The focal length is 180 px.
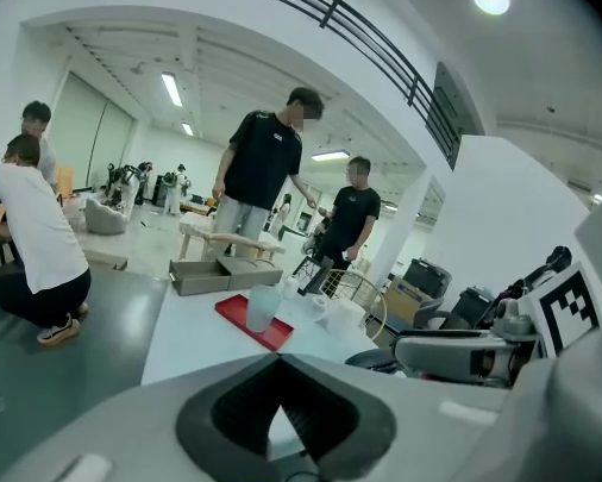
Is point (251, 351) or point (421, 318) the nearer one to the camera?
point (251, 351)

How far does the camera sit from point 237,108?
3.052 m

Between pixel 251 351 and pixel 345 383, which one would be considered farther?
pixel 251 351

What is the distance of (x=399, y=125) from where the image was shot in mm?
1922

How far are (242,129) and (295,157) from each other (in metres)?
0.430

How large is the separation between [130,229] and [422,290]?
4.838 m

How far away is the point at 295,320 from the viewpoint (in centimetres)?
50.4

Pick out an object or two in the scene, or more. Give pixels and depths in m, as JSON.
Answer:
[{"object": "red tray", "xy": [276, 336], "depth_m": 0.400}, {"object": "frosted cup", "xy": [264, 307], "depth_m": 0.370}]

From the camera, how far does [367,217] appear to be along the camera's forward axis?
4.938 ft

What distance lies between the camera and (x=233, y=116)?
337.2 centimetres

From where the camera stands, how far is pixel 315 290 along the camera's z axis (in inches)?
29.69

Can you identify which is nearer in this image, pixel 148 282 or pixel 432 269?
pixel 148 282

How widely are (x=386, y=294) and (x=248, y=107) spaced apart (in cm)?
390.3

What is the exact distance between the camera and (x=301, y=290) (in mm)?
704

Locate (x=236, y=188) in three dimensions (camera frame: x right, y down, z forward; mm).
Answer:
(-434, -368, 1169)

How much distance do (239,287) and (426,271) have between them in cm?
246.9

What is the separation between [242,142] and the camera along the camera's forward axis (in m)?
1.112

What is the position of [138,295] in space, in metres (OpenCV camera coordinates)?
(-1.257, 0.397, 1.020)
